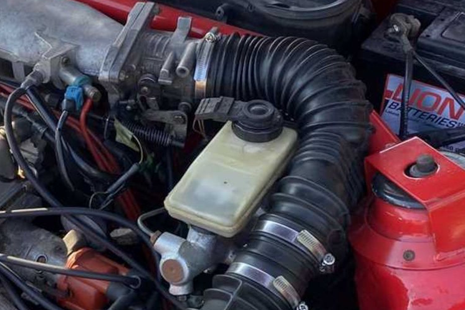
Query: Depth of the hose clamp seen at 298,241 from the viewer in m? Leave out the unit.
Result: 1.17
Query: how far apart the black rubber hose seen at 263,254 and the hose clamp seen at 298,241
(Unit: m) Leave out the unit.
Result: 0.03
Query: Please estimate how far pixel 51,43 lies from pixel 390,223. (Unit: m) Leave out the unit.
Result: 0.39
Query: Compare the depth of pixel 51,43 and the black rubber hose seen at 263,254. Which is farther?
Result: pixel 51,43
Query: Need depth of pixel 151,189 from the camera. (Unit: m) Leave out the unit.
Result: 1.43
Query: Camera-to-pixel 390,223 range in m? Leave out the unit.
Result: 1.21
Query: Could you estimate how far pixel 310,121 is from the camera in m? Leave out the unit.
Result: 1.24
Query: Give the 3D distance separating pixel 151,189 and pixel 310,121. (Unit: m) Leave out the unit.
Result: 0.24
